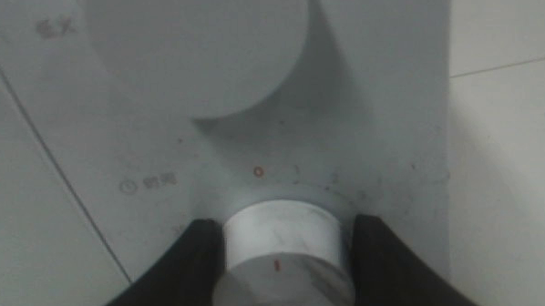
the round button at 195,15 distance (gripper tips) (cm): 7
